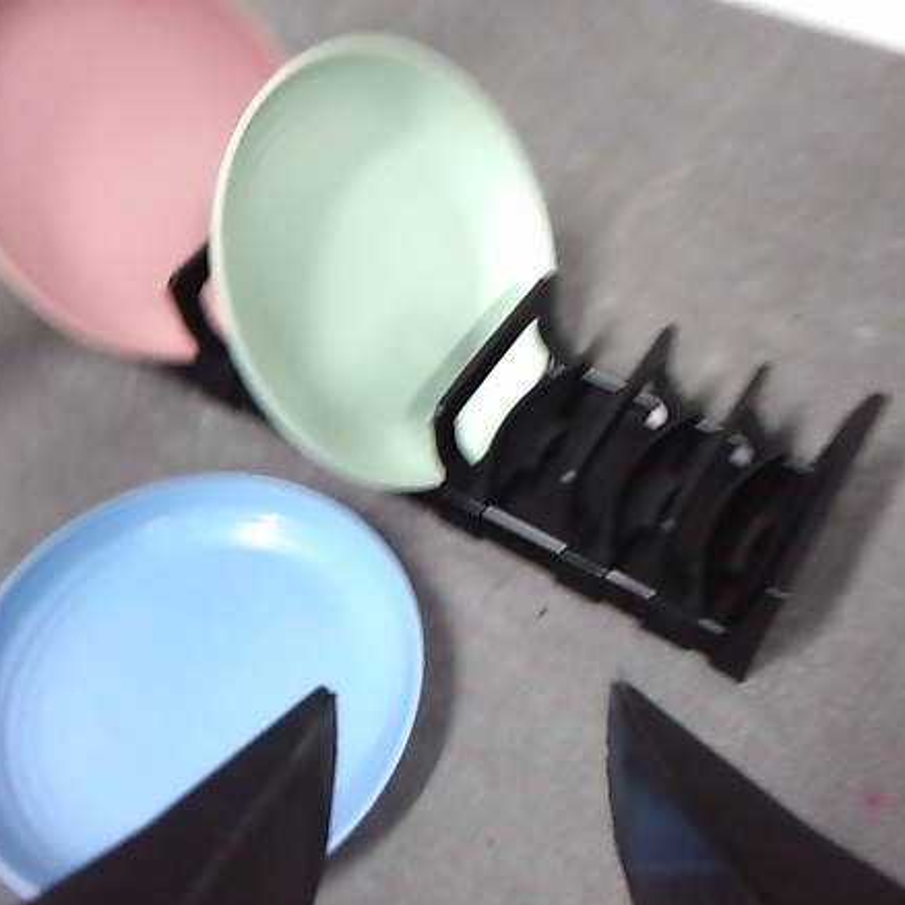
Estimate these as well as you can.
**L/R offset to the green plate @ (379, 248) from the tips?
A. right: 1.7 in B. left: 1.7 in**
B. left: 1.7 in

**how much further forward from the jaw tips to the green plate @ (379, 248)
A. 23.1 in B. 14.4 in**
B. 14.4 in

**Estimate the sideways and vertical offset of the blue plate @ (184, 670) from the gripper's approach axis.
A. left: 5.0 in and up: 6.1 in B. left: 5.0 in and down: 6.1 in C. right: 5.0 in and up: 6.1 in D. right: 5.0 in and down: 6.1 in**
B. left: 5.0 in and down: 6.1 in

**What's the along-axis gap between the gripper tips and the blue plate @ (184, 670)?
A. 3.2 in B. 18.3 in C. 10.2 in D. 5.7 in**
C. 10.2 in

